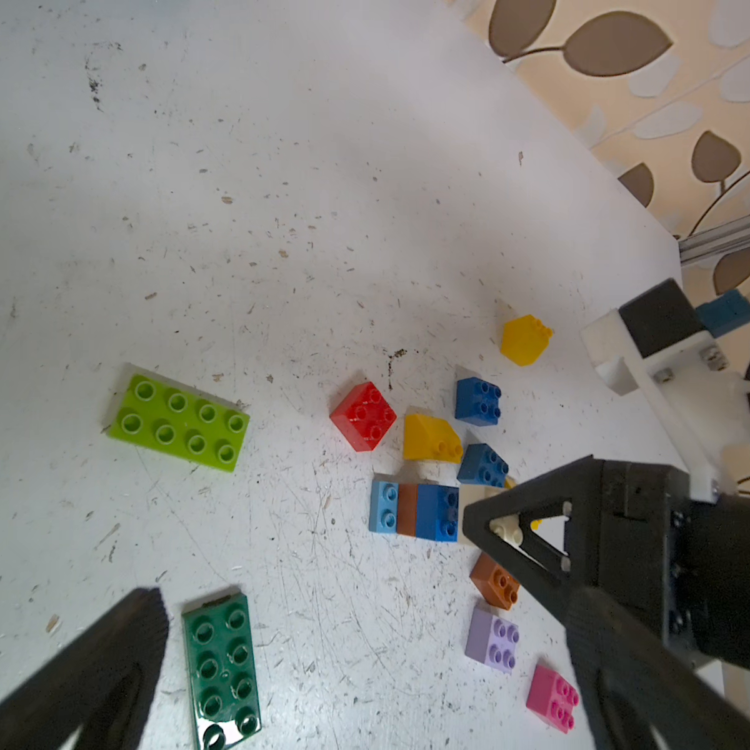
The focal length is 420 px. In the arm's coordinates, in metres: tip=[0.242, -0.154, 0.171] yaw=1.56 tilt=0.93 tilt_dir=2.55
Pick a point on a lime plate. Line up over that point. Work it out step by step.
Lime plate: at (179, 422)
Going straight down, the gripper lands at: (187, 546)
Offset right in the picture ~ -0.013 m
Offset up in the picture ~ 0.059 m
Picture right, in the arm's axes = (cos(yaw), sin(yaw)) = (cos(1.56), sin(1.56)) = (0.011, 1.000)
Picture up, in the arm's axes = (-sin(yaw), cos(yaw)) = (-1.000, 0.011)
Move = offset right * picture right + offset up * picture up = -0.013 * (0.011, 1.000) + 0.059 * (-1.000, 0.011) = (-0.059, -0.012) m
Goal = tip + move = (0.242, -0.154) + (-0.059, -0.012) = (0.183, -0.166) m
Length of the move = sqrt((-0.059)**2 + (-0.012)**2) = 0.060 m
Lined up before the move (within 0.02 m)? 0.060 >= 0.02, so no
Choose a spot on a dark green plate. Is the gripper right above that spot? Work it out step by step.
Dark green plate: at (221, 669)
Going straight down, the gripper lands at: (187, 546)
Offset right in the picture ~ 0.021 m
Offset up in the picture ~ -0.055 m
Picture right, in the arm's axes = (cos(yaw), sin(yaw)) = (cos(1.56), sin(1.56)) = (0.011, 1.000)
Picture up, in the arm's axes = (-sin(yaw), cos(yaw)) = (-1.000, 0.011)
Move = offset right * picture right + offset up * picture up = 0.021 * (0.011, 1.000) + (-0.055) * (-1.000, 0.011) = (0.055, 0.020) m
Goal = tip + move = (0.242, -0.154) + (0.055, 0.020) = (0.297, -0.134) m
Length of the move = sqrt(0.055**2 + 0.020**2) = 0.059 m
Lined up (within 0.02 m)? 0.059 >= 0.02, so no
